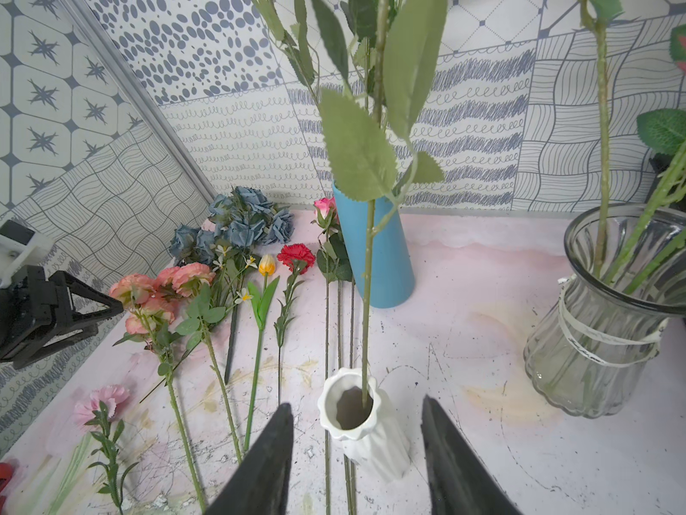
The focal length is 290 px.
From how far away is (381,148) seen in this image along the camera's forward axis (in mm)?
123

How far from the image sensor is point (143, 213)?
0.736 meters

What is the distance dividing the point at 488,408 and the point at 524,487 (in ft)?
0.244

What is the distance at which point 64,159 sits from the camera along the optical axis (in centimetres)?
59.2

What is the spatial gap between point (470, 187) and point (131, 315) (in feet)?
2.282

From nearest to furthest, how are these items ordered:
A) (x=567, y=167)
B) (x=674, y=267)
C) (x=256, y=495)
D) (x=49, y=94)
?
(x=256, y=495)
(x=674, y=267)
(x=567, y=167)
(x=49, y=94)

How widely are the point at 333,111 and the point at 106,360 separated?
2.311 feet

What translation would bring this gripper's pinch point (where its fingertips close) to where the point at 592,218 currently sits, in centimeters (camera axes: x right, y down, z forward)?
(20.4, -7.9, 13.5)

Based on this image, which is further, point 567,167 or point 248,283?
point 248,283

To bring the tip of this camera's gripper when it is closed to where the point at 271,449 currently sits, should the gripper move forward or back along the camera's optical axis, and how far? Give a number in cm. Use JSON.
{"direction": "back", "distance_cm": 2.2}

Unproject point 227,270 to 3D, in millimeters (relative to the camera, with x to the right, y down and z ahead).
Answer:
(-239, 25, 612)

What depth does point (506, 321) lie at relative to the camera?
411 mm

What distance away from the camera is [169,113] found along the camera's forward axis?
713 mm

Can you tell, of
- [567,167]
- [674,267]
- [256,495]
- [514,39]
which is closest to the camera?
[256,495]

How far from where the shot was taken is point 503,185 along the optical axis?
52.8cm

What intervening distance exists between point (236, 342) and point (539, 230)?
0.567 m

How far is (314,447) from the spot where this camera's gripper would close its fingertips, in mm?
342

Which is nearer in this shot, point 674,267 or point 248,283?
point 674,267

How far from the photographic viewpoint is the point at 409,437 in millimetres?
357

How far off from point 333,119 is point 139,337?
2.038 ft

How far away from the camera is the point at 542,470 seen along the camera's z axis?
303mm

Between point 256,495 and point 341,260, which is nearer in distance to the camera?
point 256,495

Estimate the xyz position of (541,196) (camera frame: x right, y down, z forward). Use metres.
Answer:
(0.369, -0.105, 0.516)

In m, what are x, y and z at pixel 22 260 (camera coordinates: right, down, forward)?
(-0.355, 0.003, 0.334)

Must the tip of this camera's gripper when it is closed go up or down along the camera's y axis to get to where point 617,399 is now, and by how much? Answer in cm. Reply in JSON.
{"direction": "down", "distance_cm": 8.4}

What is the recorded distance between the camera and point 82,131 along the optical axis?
614mm

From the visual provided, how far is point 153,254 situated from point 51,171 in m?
0.249
